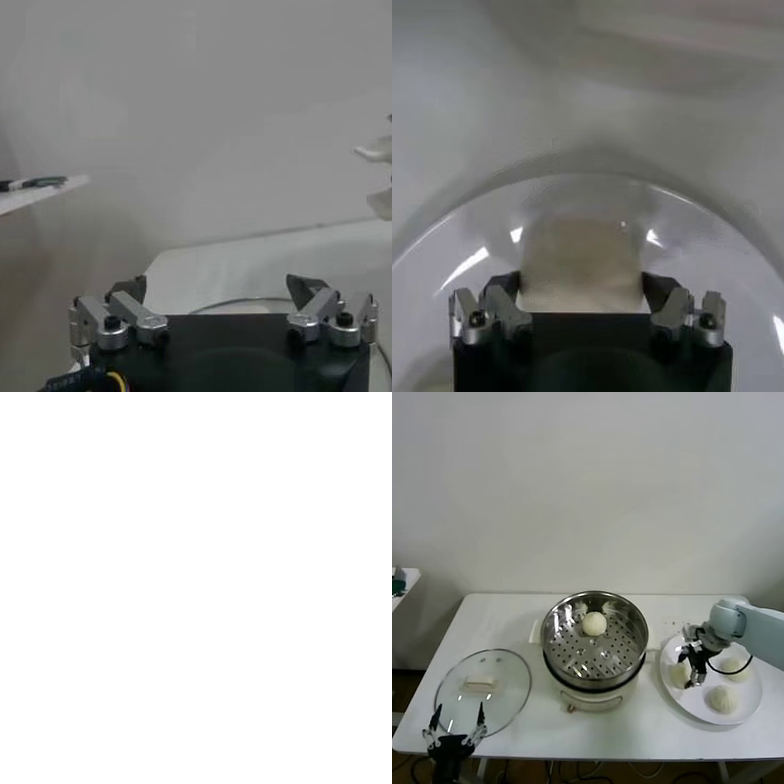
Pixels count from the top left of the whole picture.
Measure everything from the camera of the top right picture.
(1) For the surface at (716, 44) and the baozi at (576, 264), which is farther from the camera?
Solution: The surface at (716, 44).
(2) Kindly provide the distance between the surface at (394, 74) and the baozi at (576, 264).
Solution: Approximately 194 mm.
(3) The surface at (618, 259) from the surface at (607, 131), distance?
Solution: Approximately 95 mm.
(4) How far is the surface at (657, 45) from where the picture was taken?
Solution: Approximately 274 mm.
(5) From the camera, how far is the surface at (397, 280)?
Solution: Approximately 216 mm.
(6) Guess how far the surface at (618, 259) is from the lens.
Solution: Approximately 235 mm.
